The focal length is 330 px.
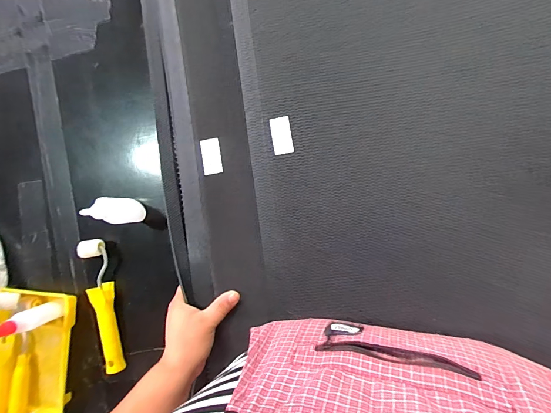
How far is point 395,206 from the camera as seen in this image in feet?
1.46

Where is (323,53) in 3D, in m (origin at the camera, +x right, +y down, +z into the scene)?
(0.067, -0.212, 0.459)

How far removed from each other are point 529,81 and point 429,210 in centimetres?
19.6

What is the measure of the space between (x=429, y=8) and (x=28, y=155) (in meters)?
0.66

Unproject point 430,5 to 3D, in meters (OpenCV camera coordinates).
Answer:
(0.206, -0.267, 0.442)

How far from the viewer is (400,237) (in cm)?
44.5

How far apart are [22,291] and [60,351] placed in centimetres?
11.4

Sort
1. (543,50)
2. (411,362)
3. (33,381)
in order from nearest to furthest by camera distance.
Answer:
(411,362)
(543,50)
(33,381)

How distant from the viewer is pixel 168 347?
434 millimetres

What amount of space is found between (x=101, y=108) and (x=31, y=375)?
0.43 metres

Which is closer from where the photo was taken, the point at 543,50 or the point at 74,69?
the point at 543,50

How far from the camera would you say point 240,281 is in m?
0.47

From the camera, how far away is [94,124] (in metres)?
0.52

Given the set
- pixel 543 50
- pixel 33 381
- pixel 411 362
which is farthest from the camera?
pixel 33 381

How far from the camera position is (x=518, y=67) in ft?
1.36

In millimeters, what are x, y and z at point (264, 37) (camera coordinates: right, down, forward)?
(-16, -236, 464)

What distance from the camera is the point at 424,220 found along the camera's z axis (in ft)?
1.45

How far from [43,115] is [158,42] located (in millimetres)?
221

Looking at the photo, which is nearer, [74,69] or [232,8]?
[232,8]

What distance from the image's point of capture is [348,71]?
453mm

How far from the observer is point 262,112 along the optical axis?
0.46 m

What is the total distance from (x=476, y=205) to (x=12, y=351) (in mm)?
711

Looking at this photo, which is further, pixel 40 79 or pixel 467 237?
pixel 40 79
